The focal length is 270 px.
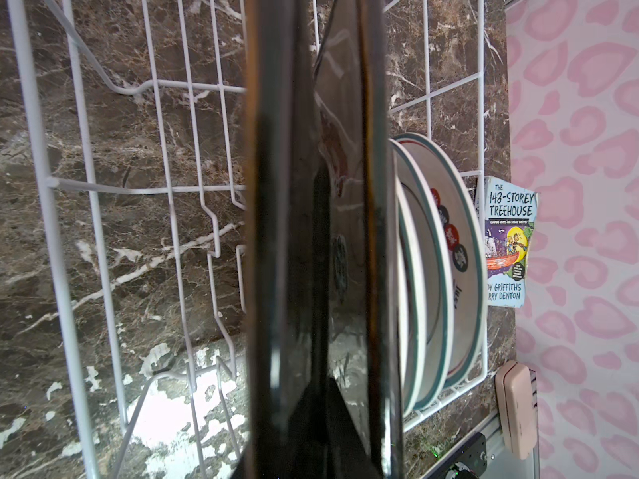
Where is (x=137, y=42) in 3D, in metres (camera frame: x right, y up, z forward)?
(-0.150, 0.151, 0.210)

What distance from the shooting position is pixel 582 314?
55.5 centimetres

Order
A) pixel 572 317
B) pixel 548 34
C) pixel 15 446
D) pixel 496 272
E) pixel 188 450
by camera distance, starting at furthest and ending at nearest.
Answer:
pixel 572 317 → pixel 548 34 → pixel 496 272 → pixel 188 450 → pixel 15 446

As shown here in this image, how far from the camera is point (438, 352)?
0.141 m

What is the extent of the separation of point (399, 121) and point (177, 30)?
27.3 cm

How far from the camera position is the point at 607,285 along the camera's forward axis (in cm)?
51.9

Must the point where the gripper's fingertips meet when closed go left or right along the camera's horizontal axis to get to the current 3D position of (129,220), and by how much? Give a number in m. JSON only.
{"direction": "left", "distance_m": 0.151}

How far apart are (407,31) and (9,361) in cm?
52.1

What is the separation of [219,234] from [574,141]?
63.4 centimetres

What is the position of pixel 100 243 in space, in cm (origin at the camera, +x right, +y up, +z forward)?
(-17.5, -0.3, 20.2)

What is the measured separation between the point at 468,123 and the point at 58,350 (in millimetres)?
571

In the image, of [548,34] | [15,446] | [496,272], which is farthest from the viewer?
[548,34]

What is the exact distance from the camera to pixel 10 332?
0.583 ft

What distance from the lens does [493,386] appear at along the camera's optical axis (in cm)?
54.3

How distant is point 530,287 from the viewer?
24.27 inches

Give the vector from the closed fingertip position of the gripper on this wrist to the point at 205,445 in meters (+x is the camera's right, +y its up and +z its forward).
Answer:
(-0.105, -0.137, 0.161)

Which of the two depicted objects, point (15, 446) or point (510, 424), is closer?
point (15, 446)

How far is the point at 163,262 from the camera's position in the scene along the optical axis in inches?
8.98

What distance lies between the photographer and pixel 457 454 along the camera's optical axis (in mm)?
477

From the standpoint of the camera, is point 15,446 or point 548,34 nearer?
point 15,446

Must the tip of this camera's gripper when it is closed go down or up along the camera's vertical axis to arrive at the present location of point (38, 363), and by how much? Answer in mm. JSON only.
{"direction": "down", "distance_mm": 37}

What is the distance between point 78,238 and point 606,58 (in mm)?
752

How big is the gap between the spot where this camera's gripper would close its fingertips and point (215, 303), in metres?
0.183

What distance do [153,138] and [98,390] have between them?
0.200 metres

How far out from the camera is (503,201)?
18.79 inches

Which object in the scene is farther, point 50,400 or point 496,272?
point 496,272

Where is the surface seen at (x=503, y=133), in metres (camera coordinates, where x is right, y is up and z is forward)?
(0.330, 0.179, 0.512)
